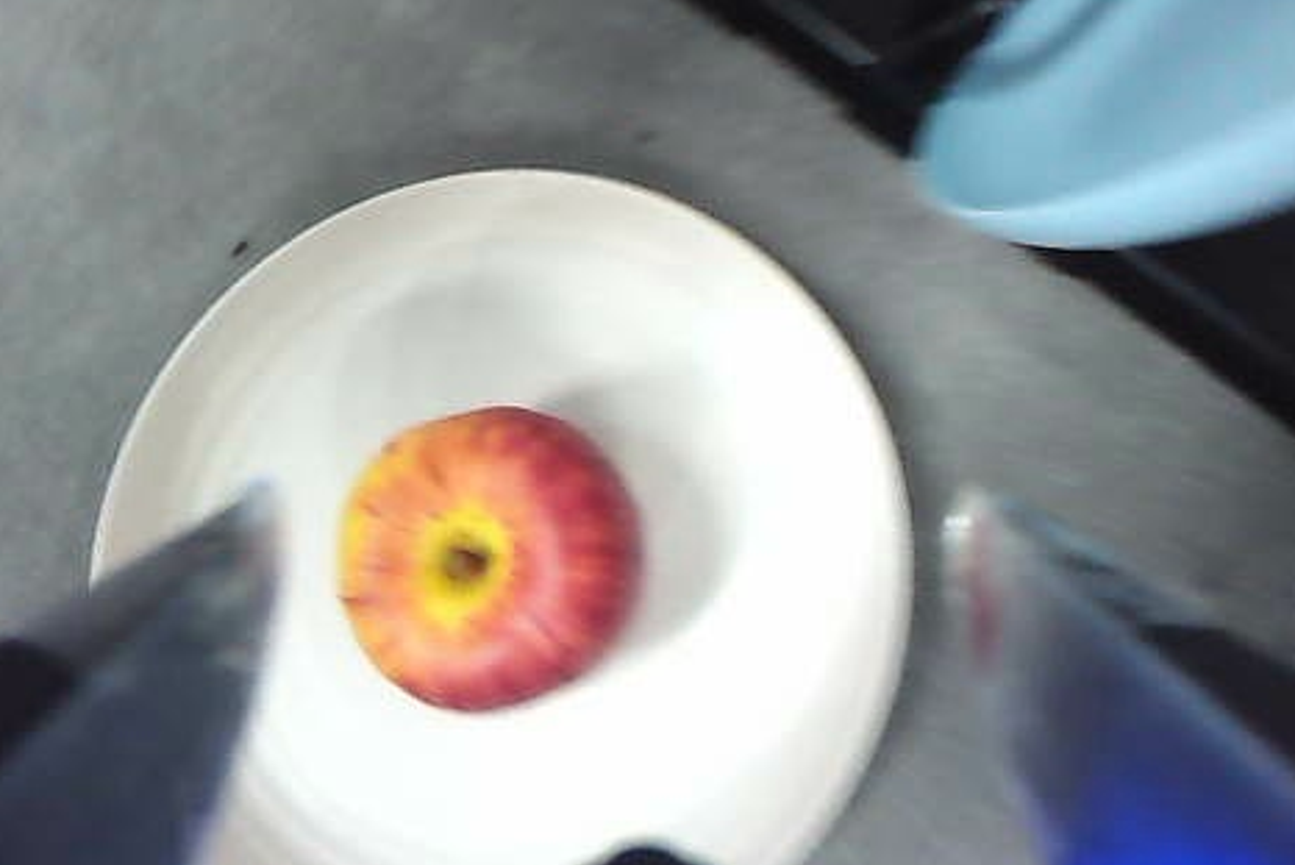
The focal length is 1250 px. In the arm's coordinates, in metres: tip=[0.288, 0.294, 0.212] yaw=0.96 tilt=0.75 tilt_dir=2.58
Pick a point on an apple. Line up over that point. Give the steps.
Apple: pixel (487, 538)
Going straight down, the gripper lands at: (651, 673)
Offset right in the picture: about -0.034 m
Offset up in the picture: about 0.021 m
Picture right, in the arm's axes = (cos(yaw), sin(yaw)) = (cos(0.96), sin(0.96)) = (0.574, 0.819)
Picture up, in the arm's axes = (-sin(yaw), cos(yaw)) = (-0.819, 0.574)
Move = offset right * picture right + offset up * picture up = -0.034 * (0.574, 0.819) + 0.021 * (-0.819, 0.574) = (-0.037, -0.016) m
Goal = tip + move = (0.288, 0.294) + (-0.037, -0.016) = (0.251, 0.278) m
Length of the move = sqrt((-0.037)^2 + (-0.016)^2) = 0.040 m
Already lined up (within 0.02 m)? 0.040 >= 0.02, so no
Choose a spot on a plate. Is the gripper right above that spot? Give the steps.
Plate: pixel (390, 827)
Going straight down, the gripper lands at: (651, 673)
Offset right in the picture: about -0.064 m
Offset up in the picture: about -0.036 m
Picture right, in the arm's axes = (cos(yaw), sin(yaw)) = (cos(0.96), sin(0.96)) = (0.574, 0.819)
Picture up, in the arm's axes = (-sin(yaw), cos(yaw)) = (-0.819, 0.574)
Move = offset right * picture right + offset up * picture up = -0.064 * (0.574, 0.819) + (-0.036) * (-0.819, 0.574) = (-0.007, -0.073) m
Goal = tip + move = (0.288, 0.294) + (-0.007, -0.073) = (0.281, 0.221) m
Length of the move = sqrt((-0.007)^2 + (-0.073)^2) = 0.073 m
Lined up (within 0.02 m)? 0.073 >= 0.02, so no
